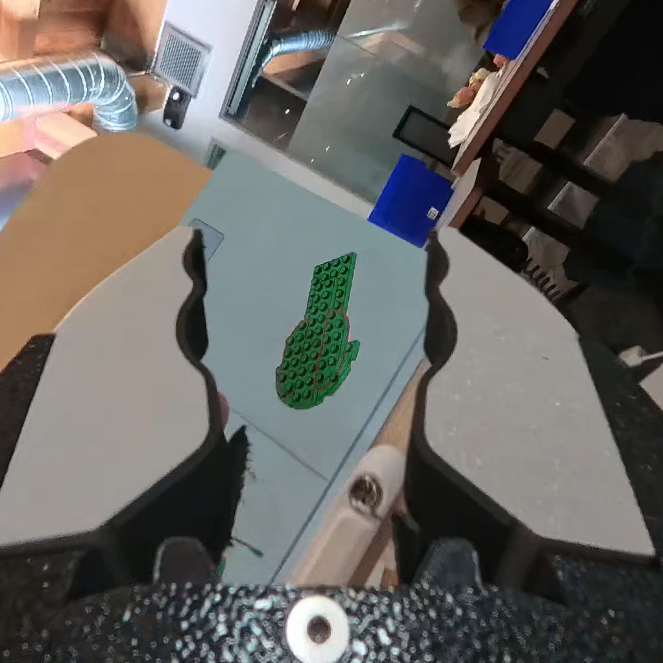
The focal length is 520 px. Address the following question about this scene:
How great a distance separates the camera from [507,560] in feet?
0.229

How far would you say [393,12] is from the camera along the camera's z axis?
3.119m

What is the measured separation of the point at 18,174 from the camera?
2797mm

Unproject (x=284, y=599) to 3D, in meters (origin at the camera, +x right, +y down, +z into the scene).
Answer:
(-0.005, 0.026, 0.055)

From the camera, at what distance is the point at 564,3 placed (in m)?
1.101

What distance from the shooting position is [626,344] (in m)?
1.826

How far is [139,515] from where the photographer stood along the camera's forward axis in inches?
2.60

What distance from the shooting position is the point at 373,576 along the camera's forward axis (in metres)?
0.189

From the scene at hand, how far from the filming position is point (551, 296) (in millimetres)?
1691

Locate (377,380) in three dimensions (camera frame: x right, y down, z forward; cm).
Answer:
(1.6, 1.6, 19.9)

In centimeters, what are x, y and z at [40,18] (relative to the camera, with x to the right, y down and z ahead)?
(-184.4, -198.9, 301.2)

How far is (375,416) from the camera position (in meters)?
0.196
